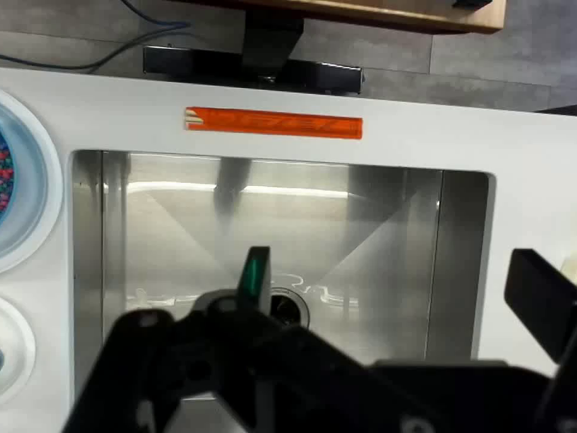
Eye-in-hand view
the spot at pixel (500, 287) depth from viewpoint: 61.7 centimeters
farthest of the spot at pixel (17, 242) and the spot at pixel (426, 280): the spot at pixel (426, 280)
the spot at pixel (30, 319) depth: 54.7 centimeters
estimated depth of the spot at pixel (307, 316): 76.9 centimeters
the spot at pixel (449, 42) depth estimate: 143.7 centimeters
